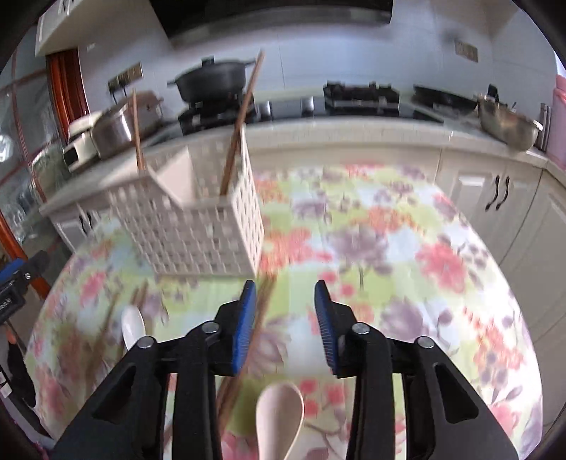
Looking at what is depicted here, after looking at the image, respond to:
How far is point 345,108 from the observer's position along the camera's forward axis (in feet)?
1.659

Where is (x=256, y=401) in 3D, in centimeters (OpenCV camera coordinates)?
(-2.3, 13.9, 14.1)

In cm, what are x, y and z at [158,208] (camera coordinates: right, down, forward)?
(-11.7, -2.4, 17.8)

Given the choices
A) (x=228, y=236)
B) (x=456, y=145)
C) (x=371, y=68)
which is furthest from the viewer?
(x=371, y=68)

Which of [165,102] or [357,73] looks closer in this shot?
[357,73]

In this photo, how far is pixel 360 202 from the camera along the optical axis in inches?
13.06

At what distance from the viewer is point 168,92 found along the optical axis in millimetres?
784

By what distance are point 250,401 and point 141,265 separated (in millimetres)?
255

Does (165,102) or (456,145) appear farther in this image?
(165,102)

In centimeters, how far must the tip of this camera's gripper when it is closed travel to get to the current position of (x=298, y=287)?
10.2

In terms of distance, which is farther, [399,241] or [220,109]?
[220,109]

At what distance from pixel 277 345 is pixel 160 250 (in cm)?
16.3

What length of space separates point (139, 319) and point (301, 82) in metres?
0.983

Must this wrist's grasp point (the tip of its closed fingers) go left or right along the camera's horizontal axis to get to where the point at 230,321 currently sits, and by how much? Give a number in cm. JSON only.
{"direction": "left", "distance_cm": 2.3}

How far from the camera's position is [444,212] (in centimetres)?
29.0

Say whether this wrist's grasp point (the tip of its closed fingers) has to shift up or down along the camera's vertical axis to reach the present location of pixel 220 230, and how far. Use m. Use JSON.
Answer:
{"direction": "up", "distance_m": 0.040}

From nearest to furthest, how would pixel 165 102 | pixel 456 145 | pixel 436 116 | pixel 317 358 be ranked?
1. pixel 317 358
2. pixel 456 145
3. pixel 436 116
4. pixel 165 102

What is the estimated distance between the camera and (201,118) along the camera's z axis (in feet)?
1.857

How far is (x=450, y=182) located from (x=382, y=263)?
0.422 meters

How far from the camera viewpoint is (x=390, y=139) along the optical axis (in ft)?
1.216

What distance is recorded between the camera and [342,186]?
1.225 ft

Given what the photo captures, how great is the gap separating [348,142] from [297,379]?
1.317ft

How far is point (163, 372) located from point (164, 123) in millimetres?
1057

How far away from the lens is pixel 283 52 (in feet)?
2.249

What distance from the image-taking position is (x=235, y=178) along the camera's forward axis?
0.213 metres

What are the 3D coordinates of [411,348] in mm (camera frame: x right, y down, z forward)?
(50, 45, 67)

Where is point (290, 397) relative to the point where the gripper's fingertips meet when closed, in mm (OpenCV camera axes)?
(3, 85, 0)
